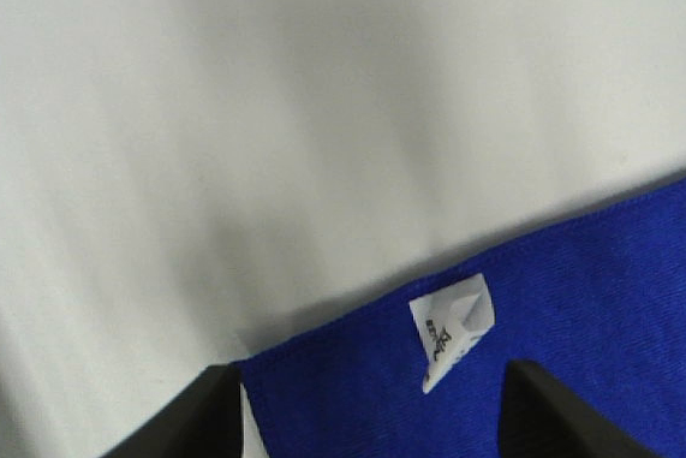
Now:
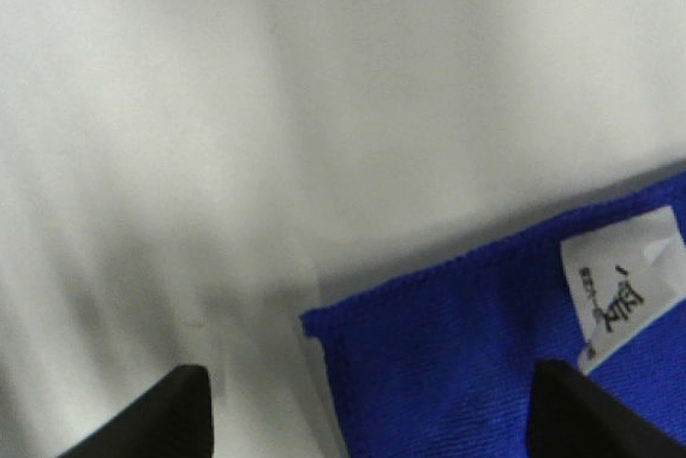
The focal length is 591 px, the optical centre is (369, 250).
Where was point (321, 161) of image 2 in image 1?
[239, 260]
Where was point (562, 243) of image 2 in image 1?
[410, 304]
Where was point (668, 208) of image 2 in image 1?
[480, 275]
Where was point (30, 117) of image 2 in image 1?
[44, 247]
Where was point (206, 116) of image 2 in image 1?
[159, 237]
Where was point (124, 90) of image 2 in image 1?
[105, 225]
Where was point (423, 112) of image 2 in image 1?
[305, 223]
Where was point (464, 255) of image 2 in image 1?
[343, 317]
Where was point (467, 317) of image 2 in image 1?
[352, 361]
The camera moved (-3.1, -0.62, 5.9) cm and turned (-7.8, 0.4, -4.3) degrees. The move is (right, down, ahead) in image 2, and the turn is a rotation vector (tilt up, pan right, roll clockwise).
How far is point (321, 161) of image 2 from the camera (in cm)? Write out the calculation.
In image 1: (239, 260)
Lens distortion: small
With the camera's turn undone = (239, 260) rotated by (7.8, -0.4, 4.3) degrees = (236, 169)
Shift in x = 236 - 321 = -85 px
Pixels from centre = 236 - 369 = -133 px
Depth = (focal length × move right - pixels from centre × move ahead) / shift = (591 × (-3.1) - (-133) × 5.9) / (-85) = (-1832.1 - (-784.7)) / (-85) = -1047.4 / (-85) = 12.3 cm
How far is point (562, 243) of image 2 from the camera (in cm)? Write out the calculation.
In image 1: (410, 304)
Lens distortion: small
With the camera's turn undone = (410, 304) rotated by (7.8, -0.4, 4.3) degrees = (405, 226)
Shift in x = 405 - 562 = -157 px
Pixels from centre = 405 - 369 = 36 px
Depth = (focal length × move right - pixels from centre × move ahead) / shift = (591 × (-3.1) - 36 × 5.9) / (-157) = (-1832.1 - 212.4) / (-157) = -2044.5 / (-157) = 13.0 cm
